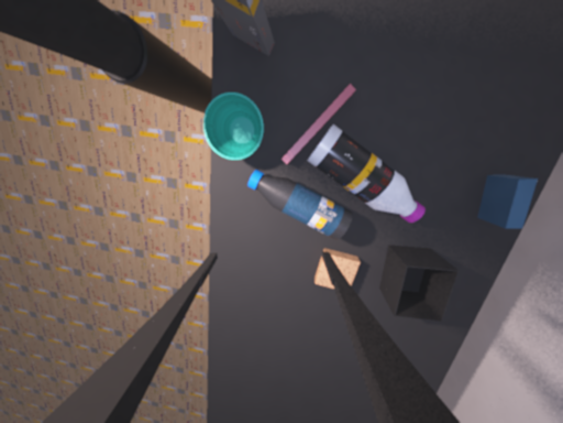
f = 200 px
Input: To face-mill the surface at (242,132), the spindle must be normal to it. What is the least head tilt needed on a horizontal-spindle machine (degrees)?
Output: 90 degrees
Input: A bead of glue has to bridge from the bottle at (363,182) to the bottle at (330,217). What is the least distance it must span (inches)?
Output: 1 in
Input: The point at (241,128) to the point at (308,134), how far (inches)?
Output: 4 in
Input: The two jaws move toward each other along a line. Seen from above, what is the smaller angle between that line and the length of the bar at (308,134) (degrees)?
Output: 46 degrees
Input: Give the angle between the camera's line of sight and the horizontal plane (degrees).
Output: 72 degrees
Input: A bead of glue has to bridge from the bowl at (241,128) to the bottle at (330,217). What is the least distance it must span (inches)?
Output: 1 in
